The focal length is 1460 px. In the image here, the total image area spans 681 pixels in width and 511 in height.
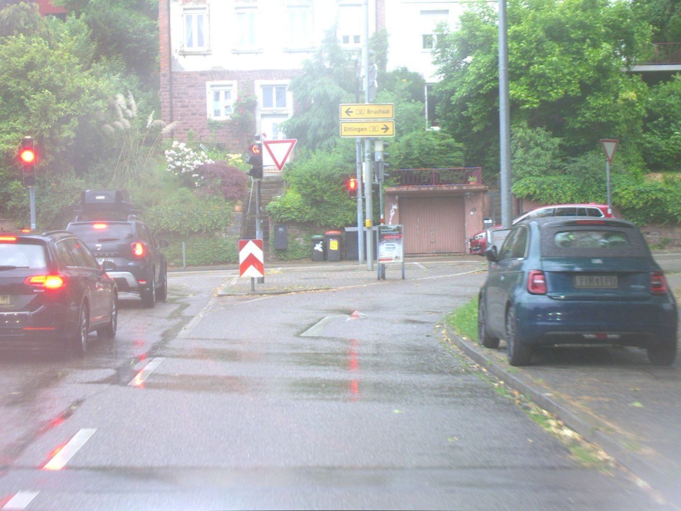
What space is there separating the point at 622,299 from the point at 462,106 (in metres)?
42.9

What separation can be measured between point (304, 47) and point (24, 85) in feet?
41.3

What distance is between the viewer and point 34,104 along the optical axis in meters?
52.0

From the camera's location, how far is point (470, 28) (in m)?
59.3

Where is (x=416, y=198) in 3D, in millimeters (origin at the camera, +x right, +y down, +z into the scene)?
(2681, -1988, 51343)

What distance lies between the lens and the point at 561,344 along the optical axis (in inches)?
567

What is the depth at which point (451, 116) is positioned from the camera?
59.6 metres

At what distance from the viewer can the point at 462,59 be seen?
187 ft

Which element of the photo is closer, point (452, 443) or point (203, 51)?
point (452, 443)

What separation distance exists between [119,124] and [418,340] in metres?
19.6

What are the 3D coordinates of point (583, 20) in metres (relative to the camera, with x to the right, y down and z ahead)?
(8.75, -8.40, 52.56)

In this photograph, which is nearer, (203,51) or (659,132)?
(659,132)

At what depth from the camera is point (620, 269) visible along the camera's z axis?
568 inches

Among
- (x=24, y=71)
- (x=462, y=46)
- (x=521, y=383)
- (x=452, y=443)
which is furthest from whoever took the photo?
(x=462, y=46)

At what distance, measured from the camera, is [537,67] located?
171 feet

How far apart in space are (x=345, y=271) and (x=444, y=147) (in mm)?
17649

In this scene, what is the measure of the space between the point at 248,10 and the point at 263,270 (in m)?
31.5

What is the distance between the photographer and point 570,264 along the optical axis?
47.7 ft

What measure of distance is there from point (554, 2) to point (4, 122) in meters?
20.9

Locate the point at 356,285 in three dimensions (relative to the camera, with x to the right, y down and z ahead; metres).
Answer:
(0.35, 0.63, 31.23)

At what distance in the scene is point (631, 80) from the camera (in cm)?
5295

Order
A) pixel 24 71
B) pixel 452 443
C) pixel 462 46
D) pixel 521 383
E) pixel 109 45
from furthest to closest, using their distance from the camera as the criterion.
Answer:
pixel 109 45
pixel 462 46
pixel 24 71
pixel 521 383
pixel 452 443

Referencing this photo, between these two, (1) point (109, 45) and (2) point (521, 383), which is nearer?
(2) point (521, 383)
